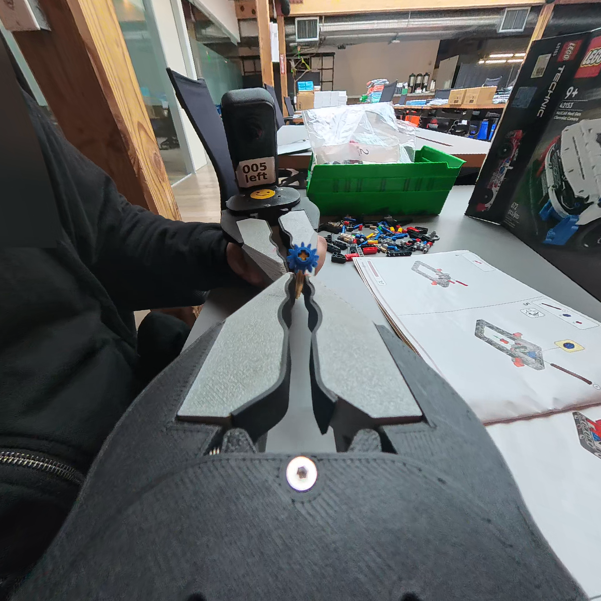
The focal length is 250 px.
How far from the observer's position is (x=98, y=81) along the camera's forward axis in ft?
2.052

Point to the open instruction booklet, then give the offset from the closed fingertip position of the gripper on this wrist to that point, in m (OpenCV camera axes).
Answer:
[471, 325], offset (0.186, 0.041, 0.120)

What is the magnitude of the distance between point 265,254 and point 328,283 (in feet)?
0.589

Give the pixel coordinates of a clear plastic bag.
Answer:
[354,133]

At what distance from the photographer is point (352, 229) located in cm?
48.0

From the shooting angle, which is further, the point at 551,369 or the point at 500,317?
the point at 500,317

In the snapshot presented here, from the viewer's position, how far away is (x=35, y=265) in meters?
0.205

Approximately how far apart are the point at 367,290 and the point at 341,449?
0.682 ft

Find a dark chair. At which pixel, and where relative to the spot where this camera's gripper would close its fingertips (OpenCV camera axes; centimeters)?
[198, 130], offset (-40.7, -66.6, 85.4)

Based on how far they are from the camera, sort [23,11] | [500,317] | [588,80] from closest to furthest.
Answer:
[500,317] < [588,80] < [23,11]

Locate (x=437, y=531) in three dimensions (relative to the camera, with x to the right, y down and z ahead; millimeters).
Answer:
(23, 39, 43)

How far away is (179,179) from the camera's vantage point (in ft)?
12.981

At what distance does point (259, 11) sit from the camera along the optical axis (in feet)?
12.292

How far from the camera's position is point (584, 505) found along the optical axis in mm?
151

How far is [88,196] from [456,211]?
64.7 cm

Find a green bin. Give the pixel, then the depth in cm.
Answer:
(380, 190), 50.3 cm

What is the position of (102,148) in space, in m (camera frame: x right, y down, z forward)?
(-0.561, -0.431, 0.713)

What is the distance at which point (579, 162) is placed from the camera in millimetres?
340

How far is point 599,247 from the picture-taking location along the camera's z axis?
31.0cm

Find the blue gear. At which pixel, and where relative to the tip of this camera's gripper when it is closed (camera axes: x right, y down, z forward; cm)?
[302, 258], offset (0.1, -0.4, -4.2)

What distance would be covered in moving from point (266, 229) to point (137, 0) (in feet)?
16.780

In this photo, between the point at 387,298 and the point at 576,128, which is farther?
the point at 576,128
